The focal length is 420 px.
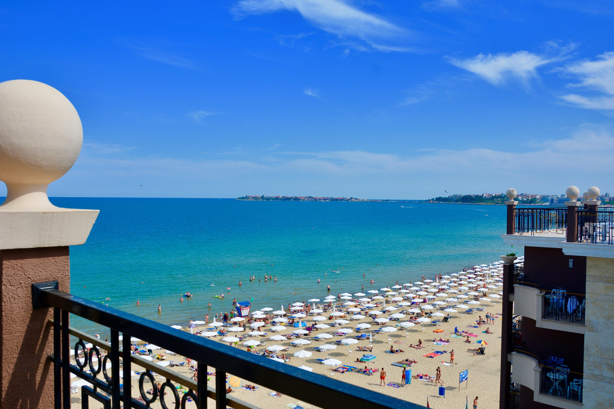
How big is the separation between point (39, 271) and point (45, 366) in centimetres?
70

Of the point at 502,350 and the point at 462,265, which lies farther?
the point at 462,265

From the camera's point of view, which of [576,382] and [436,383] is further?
[436,383]

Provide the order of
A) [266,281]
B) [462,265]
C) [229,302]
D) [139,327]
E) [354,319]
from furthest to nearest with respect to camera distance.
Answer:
[462,265] → [266,281] → [229,302] → [354,319] → [139,327]

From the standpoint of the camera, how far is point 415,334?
31.6m

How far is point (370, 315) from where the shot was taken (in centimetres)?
3590

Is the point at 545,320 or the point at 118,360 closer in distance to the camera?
the point at 118,360

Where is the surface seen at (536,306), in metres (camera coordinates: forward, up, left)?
(11.60, -2.85, -6.40)

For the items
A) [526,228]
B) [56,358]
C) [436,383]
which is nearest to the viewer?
[56,358]

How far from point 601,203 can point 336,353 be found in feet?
58.4

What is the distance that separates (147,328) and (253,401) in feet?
69.6

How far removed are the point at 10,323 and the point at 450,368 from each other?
26.3 meters

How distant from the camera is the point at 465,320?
115 feet

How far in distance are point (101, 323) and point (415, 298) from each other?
4205 cm

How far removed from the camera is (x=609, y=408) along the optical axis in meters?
10.0

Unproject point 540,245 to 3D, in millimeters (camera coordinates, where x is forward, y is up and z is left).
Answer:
(12097, -1190, -6779)

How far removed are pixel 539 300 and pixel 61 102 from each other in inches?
485

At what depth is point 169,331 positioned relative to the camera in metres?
1.84

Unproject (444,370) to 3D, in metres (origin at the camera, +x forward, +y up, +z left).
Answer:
(24.80, -9.89, -8.15)

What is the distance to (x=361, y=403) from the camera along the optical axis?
4.06ft

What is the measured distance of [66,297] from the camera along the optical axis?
104 inches

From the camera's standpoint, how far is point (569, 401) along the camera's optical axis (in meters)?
10.9

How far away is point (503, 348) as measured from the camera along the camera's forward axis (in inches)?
506
